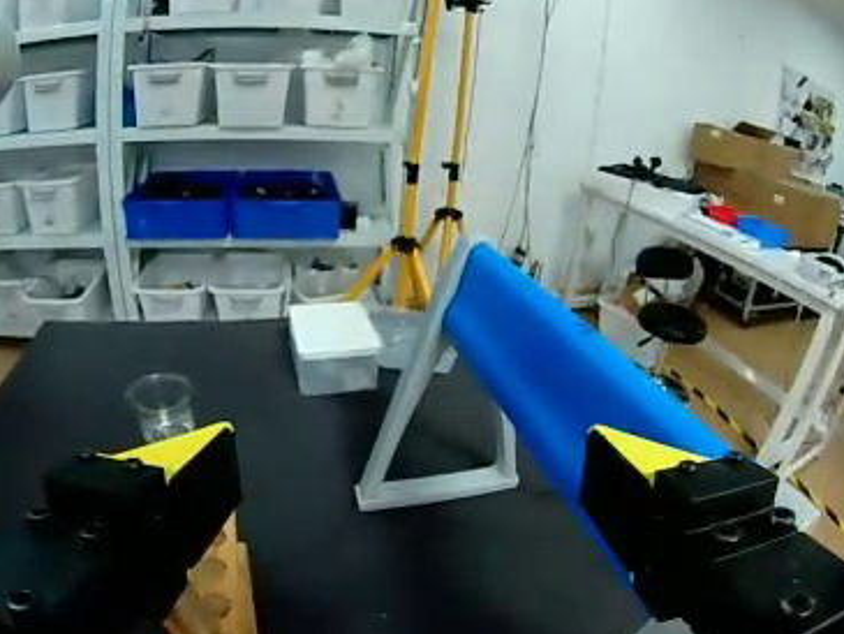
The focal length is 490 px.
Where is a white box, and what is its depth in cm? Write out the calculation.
Pixel: (336, 338)
Edge pixels: (292, 349), (380, 349)
Span in pixels = 380 - 292 = 88 px
Real span: about 10.7 cm
Depth = focal length * real span / span in pixels = 490 * 10.7 / 88 = 59.6 cm
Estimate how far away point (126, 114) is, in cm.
157.7
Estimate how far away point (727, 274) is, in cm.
276.8
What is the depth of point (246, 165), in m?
2.220
